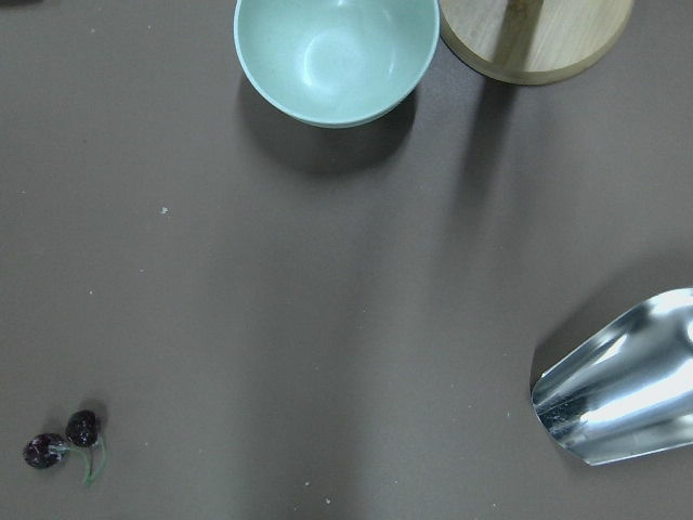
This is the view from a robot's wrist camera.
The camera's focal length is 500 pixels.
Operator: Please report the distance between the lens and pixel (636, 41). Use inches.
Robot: The depth is 14.7 inches.
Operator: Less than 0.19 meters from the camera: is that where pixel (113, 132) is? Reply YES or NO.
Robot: NO.
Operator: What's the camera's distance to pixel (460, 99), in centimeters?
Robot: Looks like 37.8 centimeters.
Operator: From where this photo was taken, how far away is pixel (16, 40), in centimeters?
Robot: Maybe 40.3 centimeters.
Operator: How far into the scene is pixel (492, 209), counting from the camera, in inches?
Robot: Looks like 14.6 inches.
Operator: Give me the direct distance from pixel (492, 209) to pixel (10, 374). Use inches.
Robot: Close to 15.2 inches.
